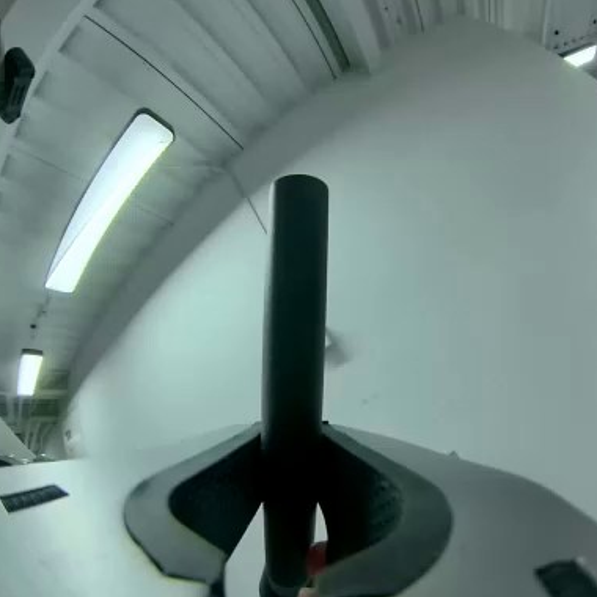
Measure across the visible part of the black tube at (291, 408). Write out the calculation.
Physical size ≈ 2.1 cm
Endpoints: (263, 408), (321, 410)
Apparent size = √((321 - 263)² + (410 - 408)²) = 58 px
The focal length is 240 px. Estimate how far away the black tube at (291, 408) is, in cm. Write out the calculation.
Depth = focal length · physical size / apparent size = 240 · 2.1 / 58 = 8.7 cm
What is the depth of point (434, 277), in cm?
71.8
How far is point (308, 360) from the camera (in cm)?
8.0
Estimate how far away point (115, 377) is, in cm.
158.3
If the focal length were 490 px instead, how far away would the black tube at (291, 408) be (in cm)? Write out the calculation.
Depth = focal length · physical size / apparent size = 490 · 2.1 / 58 = 17.7 cm
